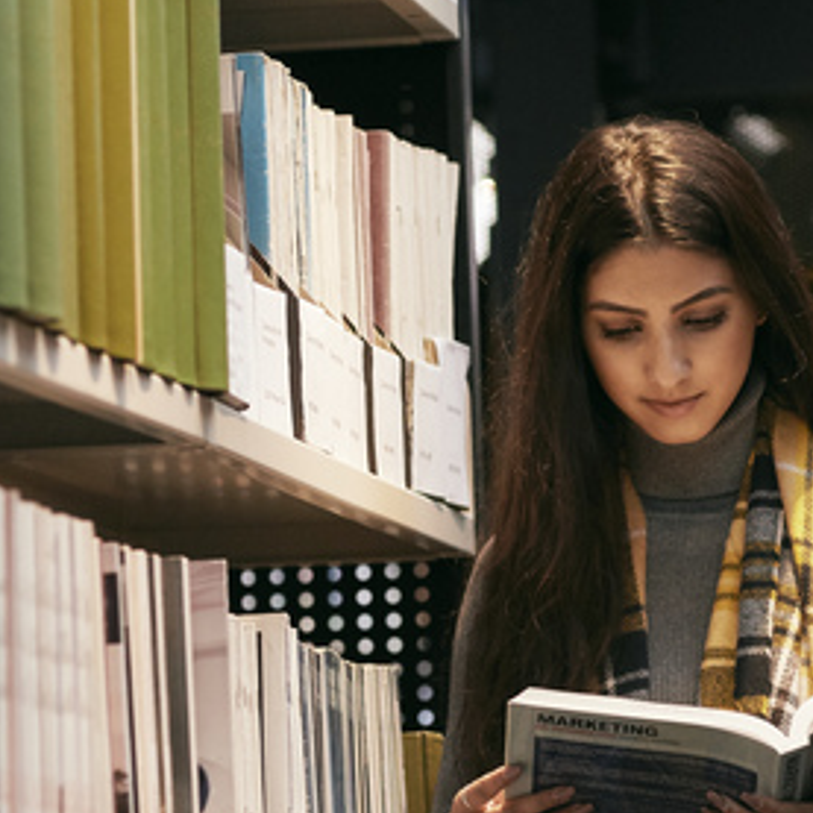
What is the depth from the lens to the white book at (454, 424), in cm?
319.9
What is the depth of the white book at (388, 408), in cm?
305.3
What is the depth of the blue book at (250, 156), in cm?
283.9
